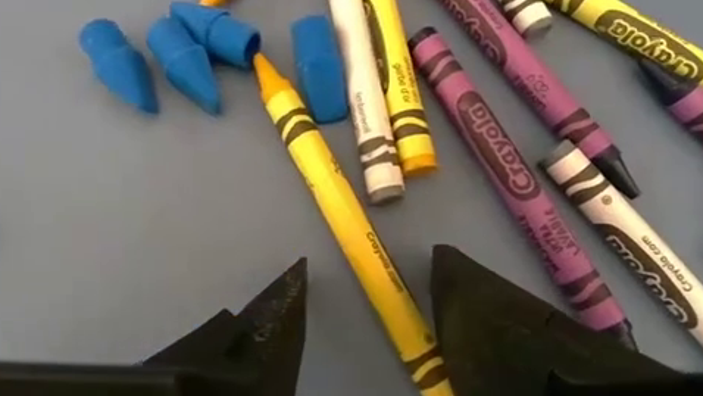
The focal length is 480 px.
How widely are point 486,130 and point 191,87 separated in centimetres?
7.0

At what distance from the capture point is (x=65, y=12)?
0.382 feet

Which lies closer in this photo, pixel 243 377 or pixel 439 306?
pixel 243 377

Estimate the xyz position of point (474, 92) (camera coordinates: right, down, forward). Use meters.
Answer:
(0.029, -0.025, 0.115)

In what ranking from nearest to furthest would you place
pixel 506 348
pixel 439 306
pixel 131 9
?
1. pixel 506 348
2. pixel 439 306
3. pixel 131 9

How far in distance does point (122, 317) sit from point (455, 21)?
109 millimetres

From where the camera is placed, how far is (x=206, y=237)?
0.350 ft

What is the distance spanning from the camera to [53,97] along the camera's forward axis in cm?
11.1

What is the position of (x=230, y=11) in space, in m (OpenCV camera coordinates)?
(-0.032, -0.049, 0.121)

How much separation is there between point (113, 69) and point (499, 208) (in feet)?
0.316

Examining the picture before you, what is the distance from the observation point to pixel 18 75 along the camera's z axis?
111mm

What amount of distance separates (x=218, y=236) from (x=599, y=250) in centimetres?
8.8

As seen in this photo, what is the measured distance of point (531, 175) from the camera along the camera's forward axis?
11.2 centimetres

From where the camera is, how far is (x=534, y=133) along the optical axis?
121mm

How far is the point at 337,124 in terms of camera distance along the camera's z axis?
116 mm

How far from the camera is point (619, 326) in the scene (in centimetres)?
10.8

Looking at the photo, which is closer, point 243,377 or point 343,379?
point 243,377

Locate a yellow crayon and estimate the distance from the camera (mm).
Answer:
(350, 249), 106 mm
